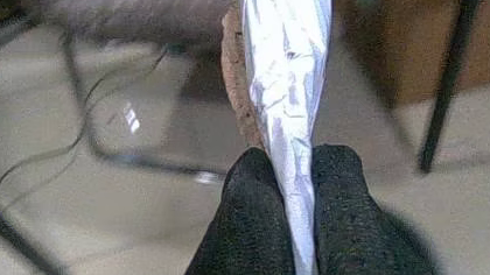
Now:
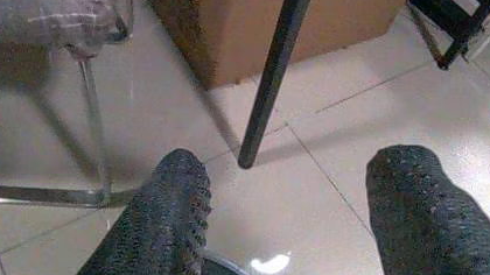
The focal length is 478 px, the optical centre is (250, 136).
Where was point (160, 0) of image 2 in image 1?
[354, 33]
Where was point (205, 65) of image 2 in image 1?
[392, 86]
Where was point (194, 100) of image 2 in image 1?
[378, 116]
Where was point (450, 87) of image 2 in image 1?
out of view
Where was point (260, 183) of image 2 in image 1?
[437, 190]
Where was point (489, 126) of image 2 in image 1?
out of view
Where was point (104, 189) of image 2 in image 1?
hidden
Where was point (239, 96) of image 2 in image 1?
[422, 113]
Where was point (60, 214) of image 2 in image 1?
hidden
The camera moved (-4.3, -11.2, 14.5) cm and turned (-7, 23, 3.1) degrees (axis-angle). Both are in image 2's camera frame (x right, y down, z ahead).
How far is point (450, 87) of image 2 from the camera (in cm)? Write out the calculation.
Same point in image 1: out of view, so can't triangulate
Depth ≈ 109.9 cm
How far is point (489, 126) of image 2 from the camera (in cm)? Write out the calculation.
Same point in image 1: out of view, so can't triangulate
Depth ≈ 106.2 cm
